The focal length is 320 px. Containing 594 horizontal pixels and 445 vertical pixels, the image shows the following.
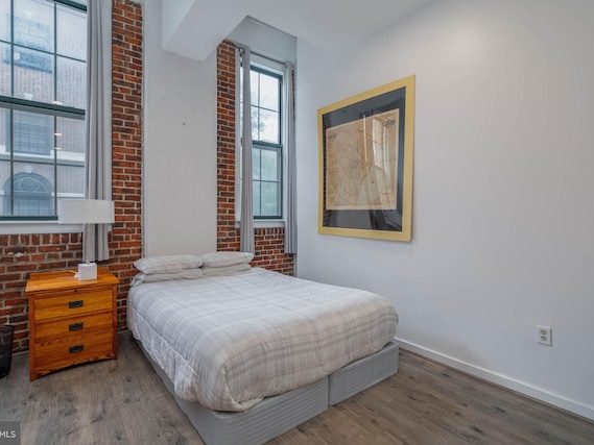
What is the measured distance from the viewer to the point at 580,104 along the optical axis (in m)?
1.92

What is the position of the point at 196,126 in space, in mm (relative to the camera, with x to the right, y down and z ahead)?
(-1076, -1026, 3341)

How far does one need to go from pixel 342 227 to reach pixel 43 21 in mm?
3274

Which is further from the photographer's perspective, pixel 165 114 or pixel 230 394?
pixel 165 114

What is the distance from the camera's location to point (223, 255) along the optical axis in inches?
124

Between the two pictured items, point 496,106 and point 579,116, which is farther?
point 496,106

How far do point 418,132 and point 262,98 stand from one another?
2.15 metres

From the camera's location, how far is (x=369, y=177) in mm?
3075

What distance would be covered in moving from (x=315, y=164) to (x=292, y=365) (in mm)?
2547

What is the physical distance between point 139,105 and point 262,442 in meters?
2.97

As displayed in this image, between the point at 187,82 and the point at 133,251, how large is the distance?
5.97 feet

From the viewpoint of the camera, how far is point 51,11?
8.65 feet

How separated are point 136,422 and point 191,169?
7.63ft

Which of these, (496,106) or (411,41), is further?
(411,41)

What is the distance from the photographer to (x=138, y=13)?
2.98m

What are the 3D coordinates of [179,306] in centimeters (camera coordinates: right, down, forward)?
(-77, 55, 202)

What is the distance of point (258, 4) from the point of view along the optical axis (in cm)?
247

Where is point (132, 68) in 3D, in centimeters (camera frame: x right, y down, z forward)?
(-158, -148, 296)

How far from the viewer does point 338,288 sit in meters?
2.55

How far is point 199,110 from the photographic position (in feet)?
11.0

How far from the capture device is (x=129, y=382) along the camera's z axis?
6.91ft

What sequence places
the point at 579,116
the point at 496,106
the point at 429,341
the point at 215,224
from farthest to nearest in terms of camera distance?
1. the point at 215,224
2. the point at 429,341
3. the point at 496,106
4. the point at 579,116

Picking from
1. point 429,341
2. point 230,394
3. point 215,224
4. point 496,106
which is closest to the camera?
point 230,394
